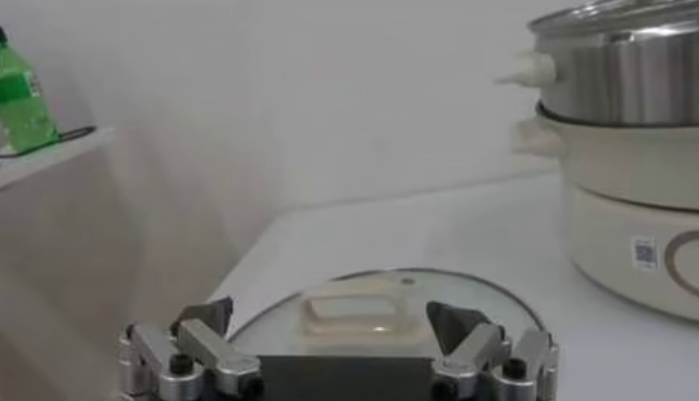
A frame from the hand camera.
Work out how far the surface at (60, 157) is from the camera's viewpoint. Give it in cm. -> about 61.7 cm
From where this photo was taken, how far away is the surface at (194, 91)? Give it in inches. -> about 32.0 in
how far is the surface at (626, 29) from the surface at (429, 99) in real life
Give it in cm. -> about 40.9 cm
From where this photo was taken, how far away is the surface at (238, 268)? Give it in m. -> about 0.669 m
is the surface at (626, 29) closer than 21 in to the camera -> yes
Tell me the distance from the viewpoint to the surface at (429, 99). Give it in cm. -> about 72.9 cm
